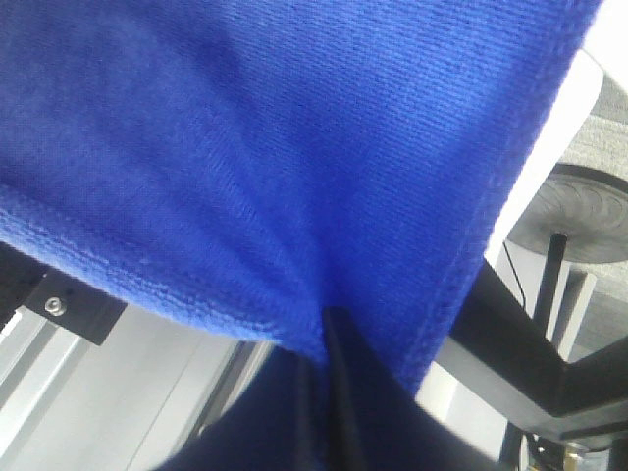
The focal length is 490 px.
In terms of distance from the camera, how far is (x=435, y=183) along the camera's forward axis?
0.121 metres

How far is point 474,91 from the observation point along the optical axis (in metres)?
0.120

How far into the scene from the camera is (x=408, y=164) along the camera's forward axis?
4.83 inches

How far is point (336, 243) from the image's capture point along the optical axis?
12.6 cm

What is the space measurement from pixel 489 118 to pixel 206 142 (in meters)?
0.074

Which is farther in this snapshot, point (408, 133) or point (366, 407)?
point (408, 133)

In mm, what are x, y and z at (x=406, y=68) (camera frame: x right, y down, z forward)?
(23, -37, 122)

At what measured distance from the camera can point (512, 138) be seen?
0.118 meters

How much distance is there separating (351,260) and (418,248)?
0.017m

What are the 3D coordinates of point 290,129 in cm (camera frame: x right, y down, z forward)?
(-0.6, -2.4, 13.4)

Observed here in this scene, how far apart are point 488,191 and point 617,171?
1097 mm

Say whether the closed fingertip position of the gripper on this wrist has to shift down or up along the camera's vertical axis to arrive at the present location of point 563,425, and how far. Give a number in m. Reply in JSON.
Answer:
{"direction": "down", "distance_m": 0.055}

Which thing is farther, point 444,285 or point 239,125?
point 239,125

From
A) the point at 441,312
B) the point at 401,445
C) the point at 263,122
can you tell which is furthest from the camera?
the point at 263,122

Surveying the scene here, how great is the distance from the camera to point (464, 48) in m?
0.119

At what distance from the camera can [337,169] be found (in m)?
0.129

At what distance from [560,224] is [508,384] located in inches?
47.46

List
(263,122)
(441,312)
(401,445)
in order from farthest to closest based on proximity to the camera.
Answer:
1. (263,122)
2. (441,312)
3. (401,445)

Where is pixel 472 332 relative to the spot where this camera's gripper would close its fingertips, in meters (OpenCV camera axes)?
(0.082, 0.028, 0.136)

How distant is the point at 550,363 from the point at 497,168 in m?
0.163

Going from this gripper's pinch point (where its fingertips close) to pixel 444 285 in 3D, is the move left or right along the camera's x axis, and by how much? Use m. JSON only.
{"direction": "right", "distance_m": 0.031}

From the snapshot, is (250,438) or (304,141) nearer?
(250,438)

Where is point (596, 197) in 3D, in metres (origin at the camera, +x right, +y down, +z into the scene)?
(0.645, -0.048, 1.134)

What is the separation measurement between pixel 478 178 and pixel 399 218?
0.069ft

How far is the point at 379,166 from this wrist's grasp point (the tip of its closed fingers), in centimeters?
4.8

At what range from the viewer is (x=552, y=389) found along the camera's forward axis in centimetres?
23.1

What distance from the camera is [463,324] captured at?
25.9cm
